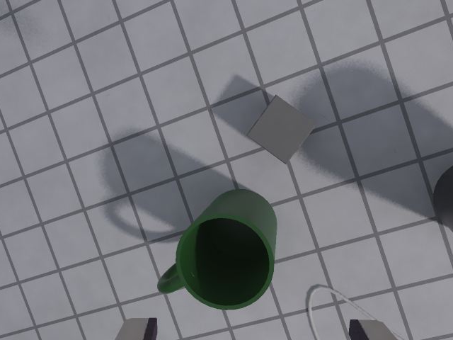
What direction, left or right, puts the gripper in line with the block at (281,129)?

right

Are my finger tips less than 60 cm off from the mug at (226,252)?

Yes.

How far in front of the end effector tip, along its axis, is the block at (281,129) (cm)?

20.3

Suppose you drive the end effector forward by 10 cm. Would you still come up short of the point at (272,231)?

Yes.

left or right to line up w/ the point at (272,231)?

right

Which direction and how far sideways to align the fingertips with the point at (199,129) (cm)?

left by 2.5

